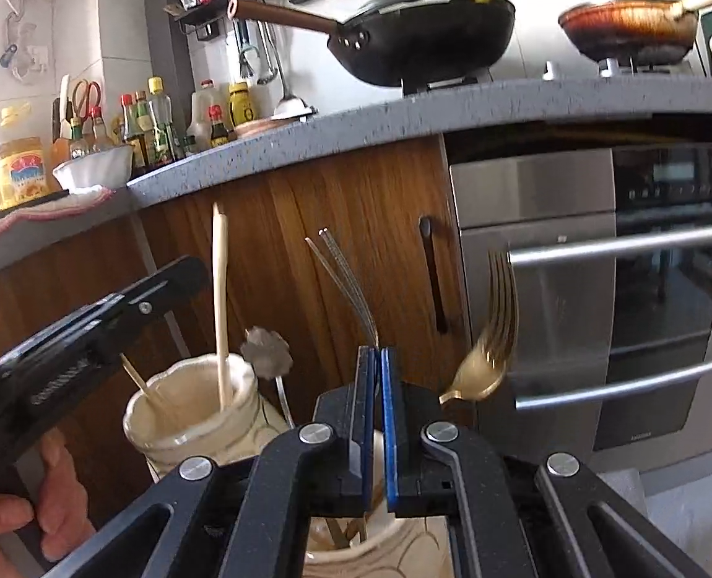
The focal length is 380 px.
Between the grey flower-shaped utensil at pixel [267, 350] and the steel oven at pixel [657, 262], what's closest to the camera?
the grey flower-shaped utensil
Of pixel [219, 52] and pixel [433, 263], which has the smaller depth?
pixel [433, 263]
How far away from the viewer does pixel [275, 419] sit? (Unit: inches) No need to be exact.
around 8 inches
Less than 30 inches from the camera: is that where pixel [579, 168] is? Return a boolean.
true
So how far is the steel oven at pixel [657, 262] from the grey flower-shaped utensil at pixel [267, 350]? (Unit: inches) No need to be exact.
around 19 inches
